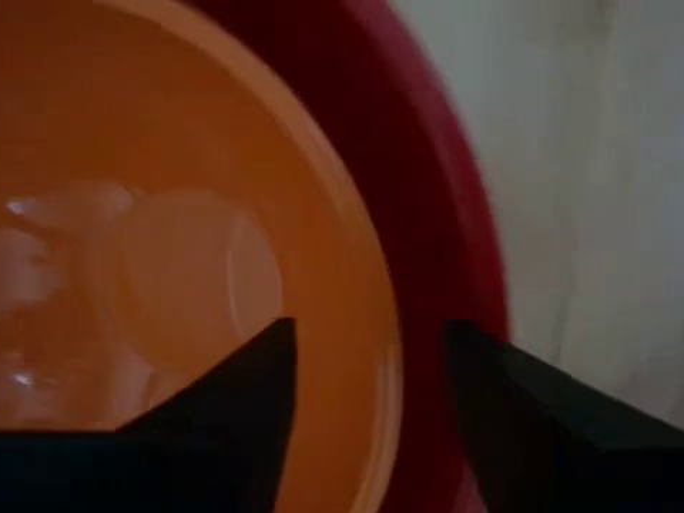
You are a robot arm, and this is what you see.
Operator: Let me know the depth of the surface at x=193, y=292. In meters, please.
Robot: 0.200 meters
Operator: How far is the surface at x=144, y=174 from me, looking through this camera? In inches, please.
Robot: 7.4 inches
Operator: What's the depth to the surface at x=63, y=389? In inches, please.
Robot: 7.6 inches
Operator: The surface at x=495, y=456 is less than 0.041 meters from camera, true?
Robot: no
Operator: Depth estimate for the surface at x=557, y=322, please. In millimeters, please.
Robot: 213 millimeters
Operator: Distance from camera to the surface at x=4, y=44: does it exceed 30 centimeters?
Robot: no
